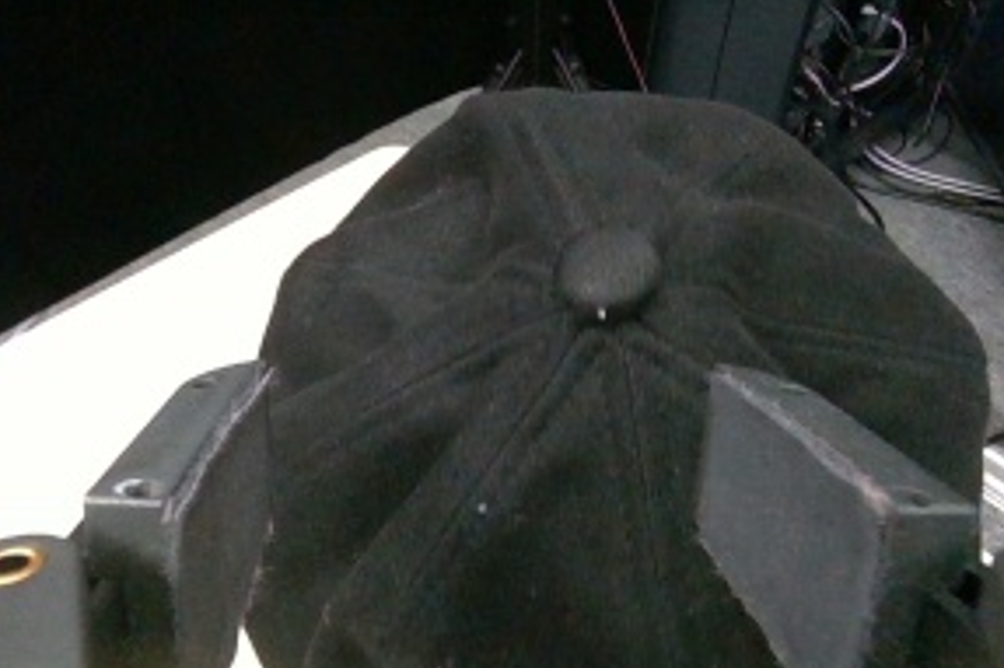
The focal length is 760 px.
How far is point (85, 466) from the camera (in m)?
0.455
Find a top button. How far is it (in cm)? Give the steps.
Location: (610, 267)
Edges: (570, 299), (650, 242)
Apparent span = sqrt((650 - 570)**2 + (299 - 242)**2) = 98 px
True span ~ 2.0 cm
Distance from the camera = focal length * true span / apparent span = 760 * 2.0 / 98 = 15.5 cm
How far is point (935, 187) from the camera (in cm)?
145.2
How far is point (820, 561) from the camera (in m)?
0.077
